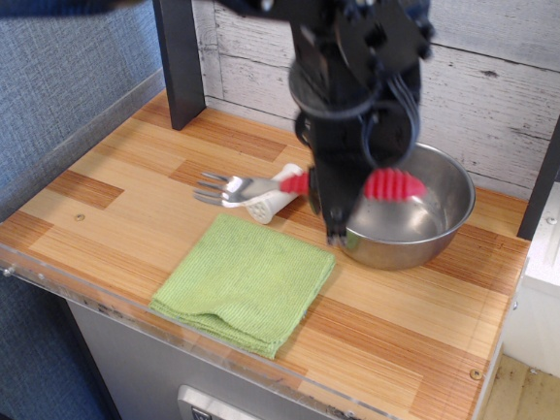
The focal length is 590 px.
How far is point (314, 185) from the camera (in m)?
0.29
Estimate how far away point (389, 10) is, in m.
0.19
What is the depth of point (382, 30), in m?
0.21
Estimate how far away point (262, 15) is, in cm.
16.5
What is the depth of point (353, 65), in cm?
20.6
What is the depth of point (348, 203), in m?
0.27
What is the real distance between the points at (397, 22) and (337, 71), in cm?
2.9
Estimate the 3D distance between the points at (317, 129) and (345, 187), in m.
0.03
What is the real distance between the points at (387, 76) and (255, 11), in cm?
7.9
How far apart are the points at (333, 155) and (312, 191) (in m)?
0.02
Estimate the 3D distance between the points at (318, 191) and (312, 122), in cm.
4.5
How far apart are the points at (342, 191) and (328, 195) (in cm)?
0.7
